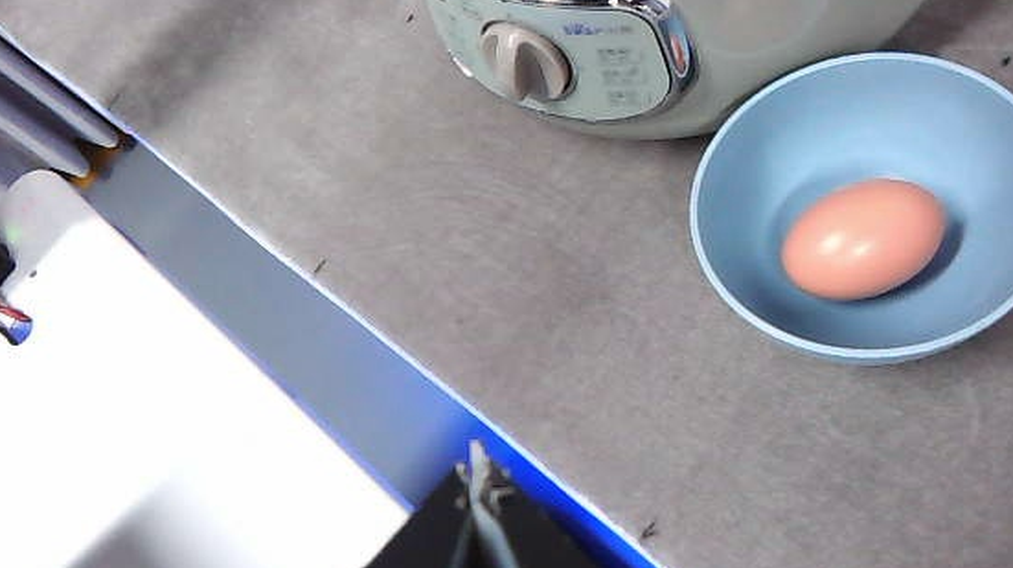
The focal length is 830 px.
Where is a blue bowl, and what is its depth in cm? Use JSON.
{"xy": [927, 122], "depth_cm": 32.2}
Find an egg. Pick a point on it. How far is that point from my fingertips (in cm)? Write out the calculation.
Where the fingertips would meet: at (477, 486), depth ≈ 13.4 cm
Egg: at (865, 238), depth ≈ 30.5 cm
Forward = object depth - fingertip depth = 30.5 - 13.4 = 17.1 cm
Right of the fingertips ≈ 14.2 cm
Down from the fingertips ≈ -5.8 cm
Total distance = √(forward² + right² + down²) = √(17.1² + 14.2² + (-5.8)²) = 23.0 cm
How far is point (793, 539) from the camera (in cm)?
31.6
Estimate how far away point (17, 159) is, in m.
1.560
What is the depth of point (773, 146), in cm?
33.7
